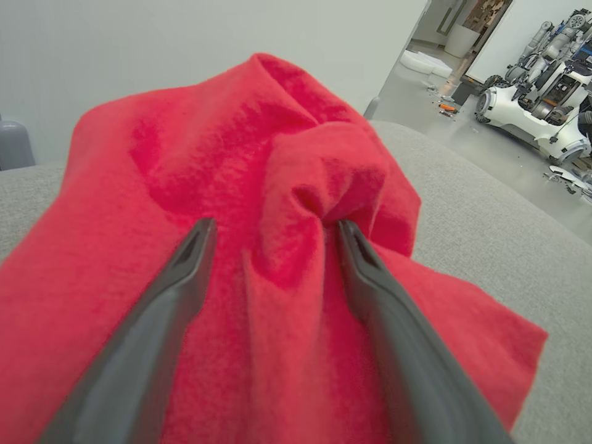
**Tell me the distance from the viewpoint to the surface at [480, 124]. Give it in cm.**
223.7 cm

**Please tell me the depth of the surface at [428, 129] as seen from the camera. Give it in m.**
1.798 m

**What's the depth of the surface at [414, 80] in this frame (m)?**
2.578 m

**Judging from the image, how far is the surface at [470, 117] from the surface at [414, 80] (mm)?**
598 mm

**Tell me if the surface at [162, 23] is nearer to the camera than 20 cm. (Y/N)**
N

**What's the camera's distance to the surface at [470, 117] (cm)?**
226.9 cm

